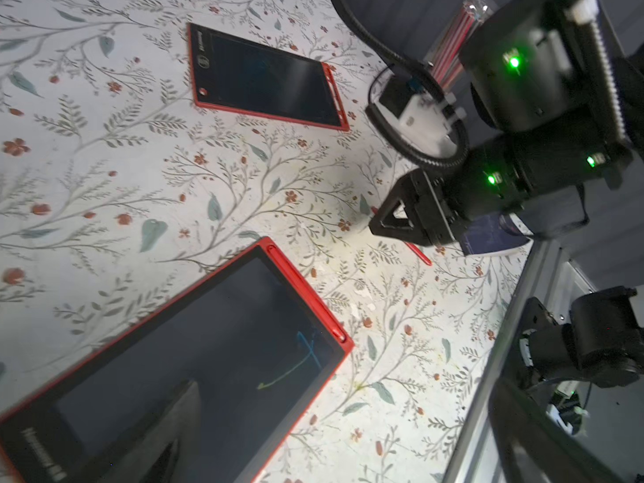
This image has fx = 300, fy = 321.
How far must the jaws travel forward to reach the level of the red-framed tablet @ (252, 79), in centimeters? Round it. About 40 cm
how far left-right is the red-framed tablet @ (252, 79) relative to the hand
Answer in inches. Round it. 5 in to the left
